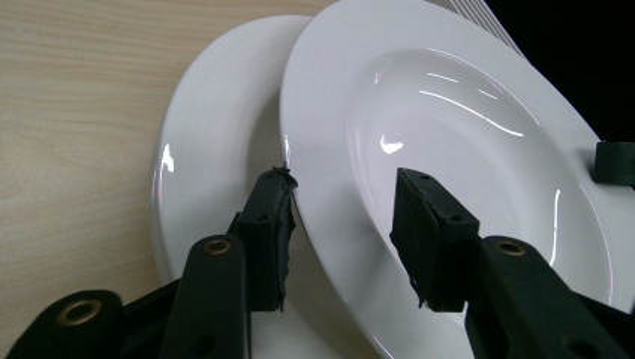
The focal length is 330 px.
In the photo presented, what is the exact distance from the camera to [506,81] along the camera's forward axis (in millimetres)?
200

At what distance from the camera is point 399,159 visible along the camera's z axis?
16.6cm

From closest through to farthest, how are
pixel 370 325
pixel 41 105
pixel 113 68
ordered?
pixel 370 325 → pixel 41 105 → pixel 113 68

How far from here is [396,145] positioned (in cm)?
16.8

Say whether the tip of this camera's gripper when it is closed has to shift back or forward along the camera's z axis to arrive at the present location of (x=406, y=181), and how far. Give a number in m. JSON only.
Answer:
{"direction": "back", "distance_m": 0.024}

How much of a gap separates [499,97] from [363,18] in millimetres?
102

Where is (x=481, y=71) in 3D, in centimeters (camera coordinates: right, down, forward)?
(9.8, -6.5, 19.4)

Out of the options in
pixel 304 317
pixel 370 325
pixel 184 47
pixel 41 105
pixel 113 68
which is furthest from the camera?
pixel 184 47

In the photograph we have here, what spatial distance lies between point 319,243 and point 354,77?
83mm

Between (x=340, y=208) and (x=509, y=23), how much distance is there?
0.627m

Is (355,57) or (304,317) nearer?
(304,317)

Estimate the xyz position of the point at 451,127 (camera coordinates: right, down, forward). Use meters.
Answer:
(0.080, -0.031, 0.193)

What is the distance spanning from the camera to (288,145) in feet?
0.324

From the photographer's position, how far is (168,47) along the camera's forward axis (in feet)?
0.569

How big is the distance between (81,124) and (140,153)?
0.024 metres

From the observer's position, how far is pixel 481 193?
192mm

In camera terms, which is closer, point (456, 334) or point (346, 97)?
point (456, 334)

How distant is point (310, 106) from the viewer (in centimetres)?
11.3

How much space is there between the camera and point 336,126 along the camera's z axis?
117mm

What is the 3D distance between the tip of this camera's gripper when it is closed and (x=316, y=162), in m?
0.020

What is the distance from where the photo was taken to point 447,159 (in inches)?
7.28

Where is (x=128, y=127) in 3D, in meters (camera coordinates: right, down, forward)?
(-0.083, -0.023, 0.142)

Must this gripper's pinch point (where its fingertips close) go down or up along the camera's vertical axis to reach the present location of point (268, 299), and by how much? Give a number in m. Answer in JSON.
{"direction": "down", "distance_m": 0.021}

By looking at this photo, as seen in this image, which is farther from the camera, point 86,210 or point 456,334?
point 86,210

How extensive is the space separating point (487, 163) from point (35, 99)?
0.230m

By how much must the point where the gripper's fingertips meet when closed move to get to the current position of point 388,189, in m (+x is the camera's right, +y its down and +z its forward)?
(0.024, -0.003, 0.040)

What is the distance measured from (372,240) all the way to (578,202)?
0.165m
